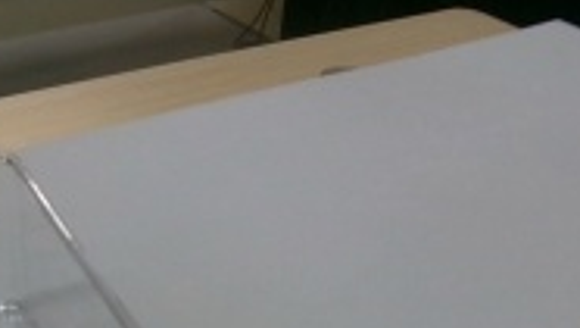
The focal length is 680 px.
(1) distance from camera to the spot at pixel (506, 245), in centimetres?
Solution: around 37 centimetres
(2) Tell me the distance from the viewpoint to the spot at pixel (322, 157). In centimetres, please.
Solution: around 41 centimetres
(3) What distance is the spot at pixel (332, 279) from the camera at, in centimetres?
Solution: around 32 centimetres
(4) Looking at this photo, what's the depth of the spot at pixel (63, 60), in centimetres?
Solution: around 184 centimetres
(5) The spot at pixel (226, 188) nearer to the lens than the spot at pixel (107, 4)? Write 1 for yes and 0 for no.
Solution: 1
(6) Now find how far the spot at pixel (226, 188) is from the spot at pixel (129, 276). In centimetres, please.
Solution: around 9 centimetres
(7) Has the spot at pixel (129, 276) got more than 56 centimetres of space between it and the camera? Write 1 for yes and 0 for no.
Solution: 0
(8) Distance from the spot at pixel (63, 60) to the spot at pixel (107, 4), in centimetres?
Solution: around 30 centimetres
